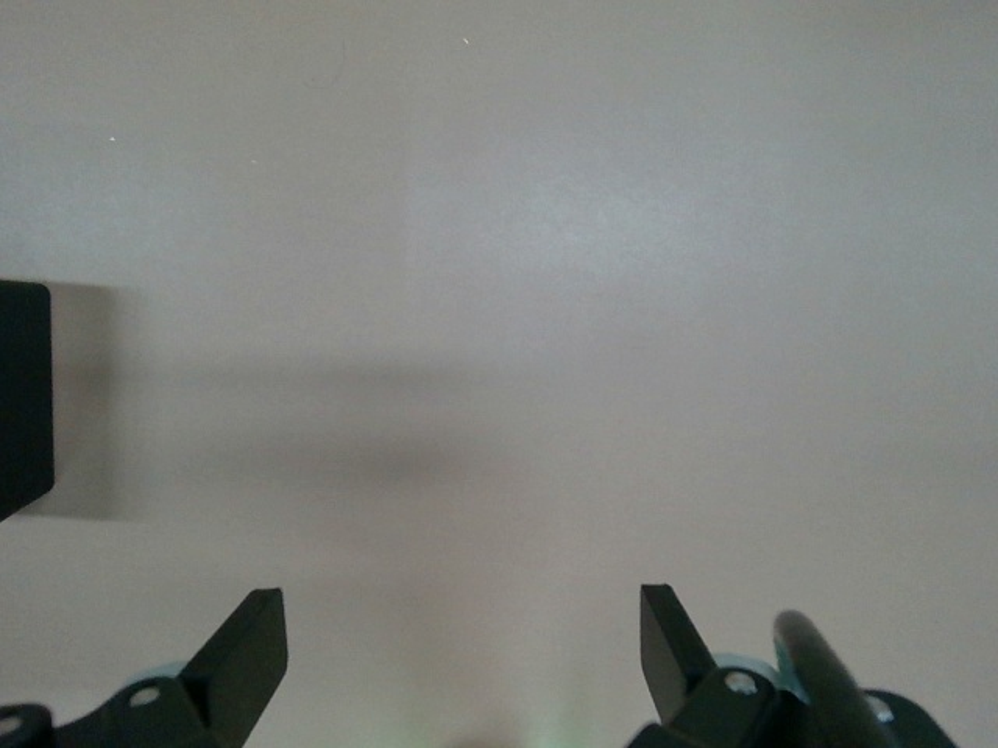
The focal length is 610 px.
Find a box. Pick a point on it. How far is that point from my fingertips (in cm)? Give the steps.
Where the fingertips would meet: at (463, 596), depth ≈ 16.4 cm
Box: at (22, 398), depth ≈ 57.7 cm
Forward = object depth - fingertip depth = 57.7 - 16.4 = 41.3 cm
Right of the fingertips ≈ -45.3 cm
Down from the fingertips ≈ -3.9 cm
Total distance = √(forward² + right² + down²) = √(41.3² + (-45.3)² + (-3.9)²) = 61.4 cm
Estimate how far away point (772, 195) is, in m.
0.610
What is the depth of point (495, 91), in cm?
59.2
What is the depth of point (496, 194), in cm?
60.6
